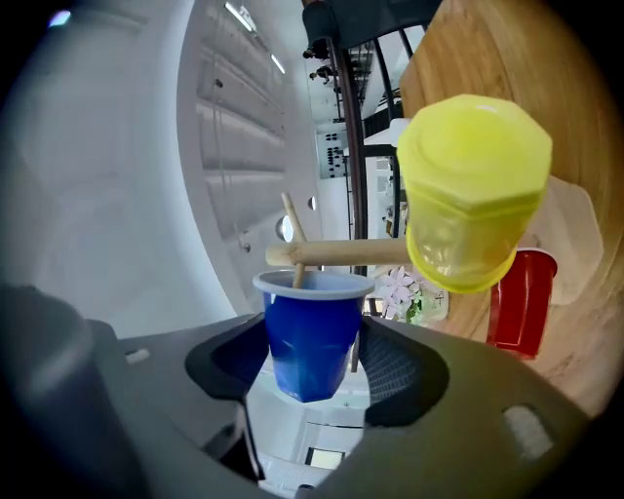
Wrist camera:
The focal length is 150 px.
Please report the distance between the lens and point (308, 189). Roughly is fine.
628 centimetres
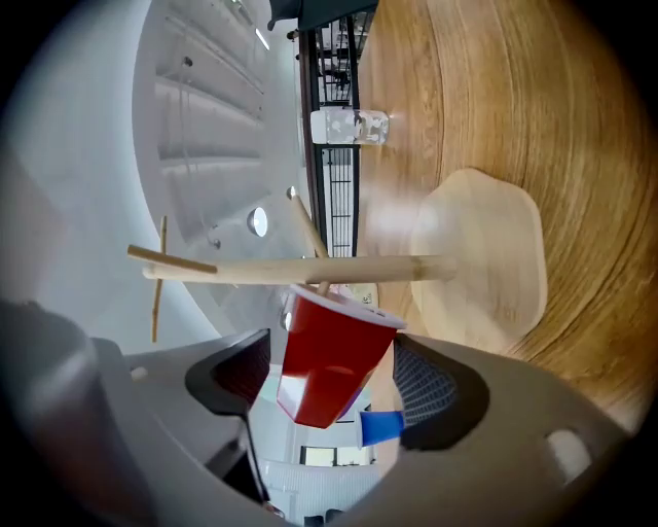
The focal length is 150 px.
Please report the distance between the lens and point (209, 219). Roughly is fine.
293 centimetres
